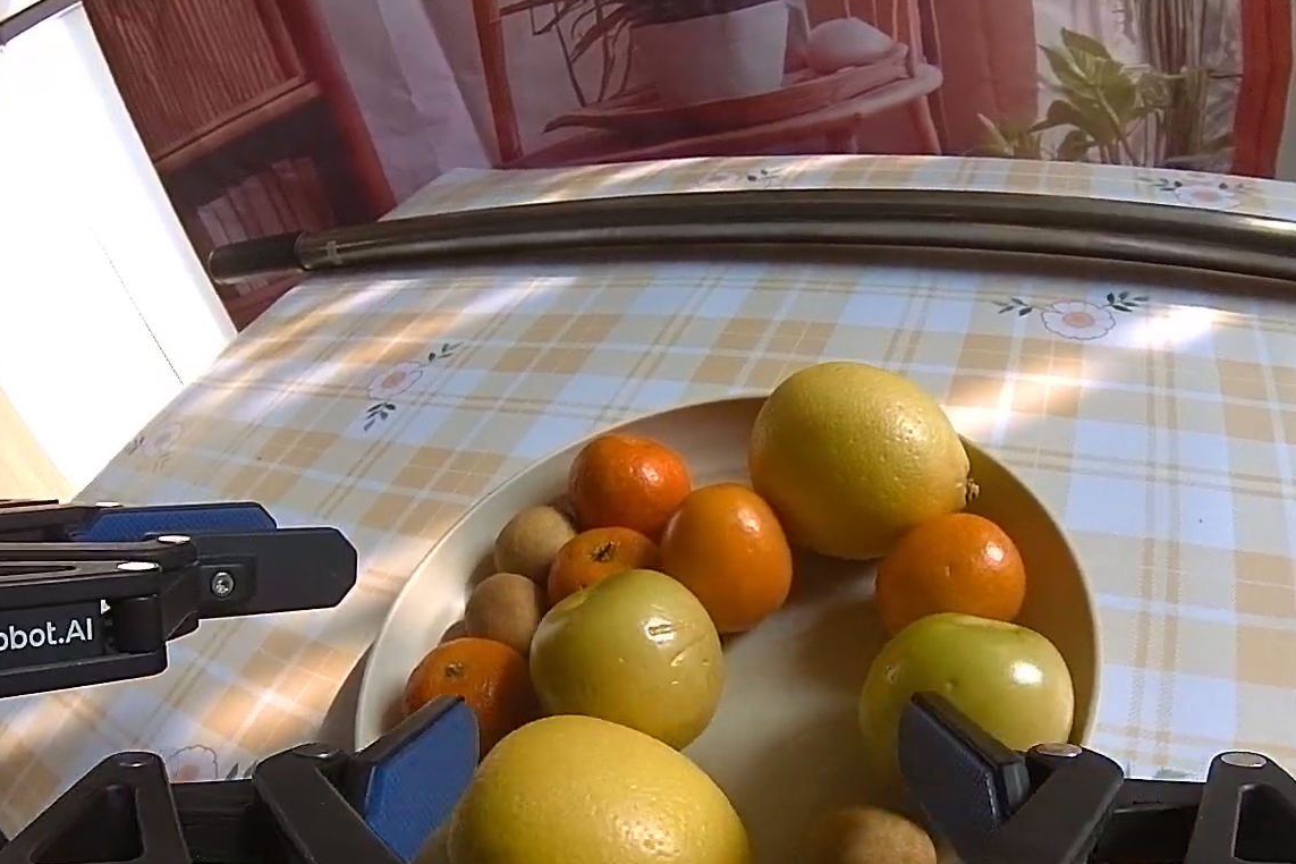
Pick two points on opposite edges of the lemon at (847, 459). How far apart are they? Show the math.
True size ≈ 5.4 cm
Opposite edges: (772, 504), (938, 405)
Size in pixels = √((938 - 772)² + (504 - 405)²) = 193 px
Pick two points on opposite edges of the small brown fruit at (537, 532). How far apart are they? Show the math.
True size ≈ 2.4 cm
Opposite edges: (512, 573), (553, 508)
Size in pixels = √((553 - 512)² + (573 - 508)²) = 77 px
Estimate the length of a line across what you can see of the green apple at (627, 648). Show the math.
True size ≈ 4.5 cm
Opposite edges: (538, 623), (723, 676)
Size in pixels = √((723 - 538)² + (676 - 623)²) = 192 px
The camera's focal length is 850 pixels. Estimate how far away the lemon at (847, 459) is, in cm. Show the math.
Depth = focal length · true size / size in pixels = 850 · 5.4 / 193 = 23.8 cm
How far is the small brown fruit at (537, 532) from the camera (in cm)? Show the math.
Depth = focal length · true size / size in pixels = 850 · 2.4 / 77 = 26.5 cm
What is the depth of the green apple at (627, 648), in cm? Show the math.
Depth = focal length · true size / size in pixels = 850 · 4.5 / 192 = 19.9 cm
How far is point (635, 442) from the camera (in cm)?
26.4
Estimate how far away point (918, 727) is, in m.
0.116
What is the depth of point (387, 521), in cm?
32.5
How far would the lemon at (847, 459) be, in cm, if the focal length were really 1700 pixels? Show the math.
Depth = focal length · true size / size in pixels = 1700 · 5.4 / 193 = 47.6 cm
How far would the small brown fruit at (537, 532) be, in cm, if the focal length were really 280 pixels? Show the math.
Depth = focal length · true size / size in pixels = 280 · 2.4 / 77 = 8.7 cm
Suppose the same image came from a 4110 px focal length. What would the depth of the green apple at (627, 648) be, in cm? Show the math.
Depth = focal length · true size / size in pixels = 4110 · 4.5 / 192 = 96.3 cm
